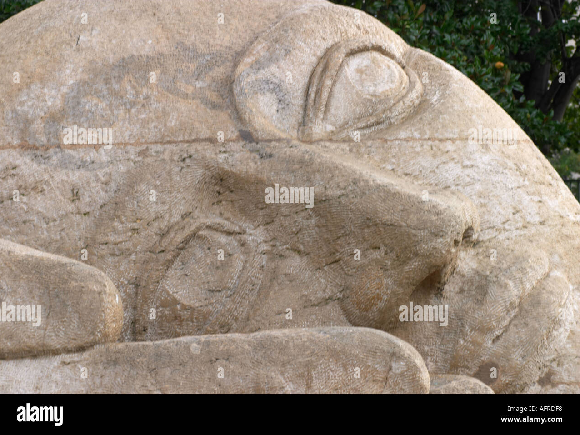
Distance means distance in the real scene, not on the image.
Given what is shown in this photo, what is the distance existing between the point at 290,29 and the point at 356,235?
884 millimetres

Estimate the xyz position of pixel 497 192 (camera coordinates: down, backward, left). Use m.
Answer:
(-0.10, -3.08, -0.84)

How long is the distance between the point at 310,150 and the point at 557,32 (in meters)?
6.05

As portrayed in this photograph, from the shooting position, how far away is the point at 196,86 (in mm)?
2967

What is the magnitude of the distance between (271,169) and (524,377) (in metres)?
1.25

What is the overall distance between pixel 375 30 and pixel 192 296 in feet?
4.53

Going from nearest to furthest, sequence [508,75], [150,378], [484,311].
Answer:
[150,378] → [484,311] → [508,75]

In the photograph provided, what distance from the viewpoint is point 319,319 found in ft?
9.39

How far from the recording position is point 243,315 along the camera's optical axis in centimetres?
284

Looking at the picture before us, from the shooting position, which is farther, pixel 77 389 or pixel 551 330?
pixel 551 330

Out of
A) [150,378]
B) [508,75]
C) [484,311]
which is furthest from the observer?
[508,75]

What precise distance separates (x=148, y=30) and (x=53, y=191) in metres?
0.78

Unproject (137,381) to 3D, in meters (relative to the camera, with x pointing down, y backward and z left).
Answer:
(0.53, -2.47, 0.50)

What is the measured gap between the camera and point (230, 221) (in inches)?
114

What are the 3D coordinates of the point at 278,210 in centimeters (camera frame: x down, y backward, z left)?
(-3, -285, 4)

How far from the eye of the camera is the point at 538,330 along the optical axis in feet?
9.47

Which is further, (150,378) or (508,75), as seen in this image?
(508,75)

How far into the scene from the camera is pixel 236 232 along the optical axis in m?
2.88

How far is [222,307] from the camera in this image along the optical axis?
2.82 m

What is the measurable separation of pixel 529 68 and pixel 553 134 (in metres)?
1.68

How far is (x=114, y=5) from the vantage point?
10.5 ft

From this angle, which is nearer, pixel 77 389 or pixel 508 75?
pixel 77 389

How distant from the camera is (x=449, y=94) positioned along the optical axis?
318 cm
